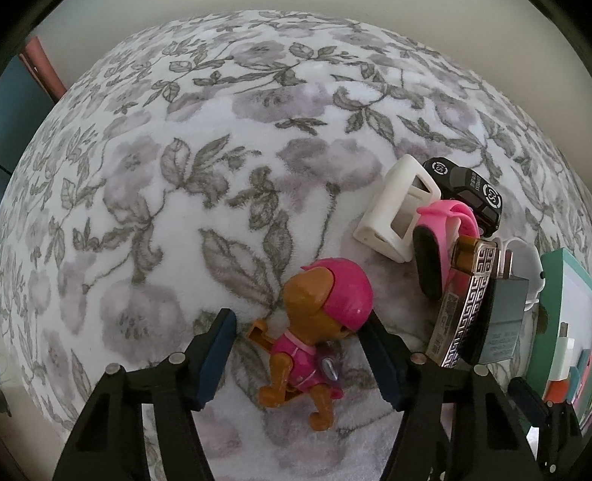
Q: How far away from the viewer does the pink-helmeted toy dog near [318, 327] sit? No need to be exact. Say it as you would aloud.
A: nine centimetres
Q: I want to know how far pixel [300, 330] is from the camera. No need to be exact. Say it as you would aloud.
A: nine centimetres
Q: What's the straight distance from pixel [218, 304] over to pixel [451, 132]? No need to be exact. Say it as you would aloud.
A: twenty-four centimetres
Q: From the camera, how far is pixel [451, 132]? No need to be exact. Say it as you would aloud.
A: sixteen centimetres
